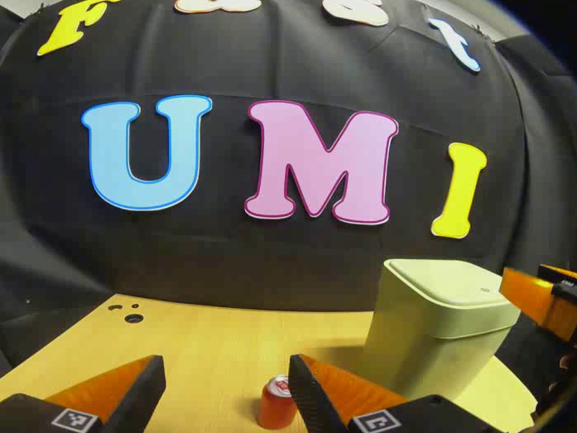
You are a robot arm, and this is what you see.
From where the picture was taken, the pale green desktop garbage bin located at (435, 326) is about 24 centimeters away.
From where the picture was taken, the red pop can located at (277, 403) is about 28 centimeters away.
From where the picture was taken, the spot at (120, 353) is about 41 centimeters away.
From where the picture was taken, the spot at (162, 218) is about 60 centimeters away.
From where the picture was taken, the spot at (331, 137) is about 61 centimeters away.
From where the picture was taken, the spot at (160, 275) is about 63 centimeters away.
